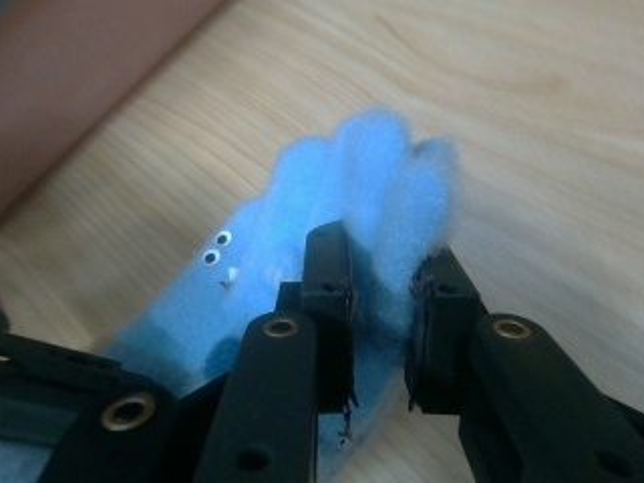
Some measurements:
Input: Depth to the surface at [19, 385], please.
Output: ~0.075 meters
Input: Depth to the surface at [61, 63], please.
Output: ~0.219 meters
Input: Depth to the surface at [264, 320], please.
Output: ~0.072 meters
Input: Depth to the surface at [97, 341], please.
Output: ~0.192 meters
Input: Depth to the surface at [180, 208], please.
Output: ~0.209 meters
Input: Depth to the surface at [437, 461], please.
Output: ~0.133 meters
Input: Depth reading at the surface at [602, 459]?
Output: ~0.047 meters
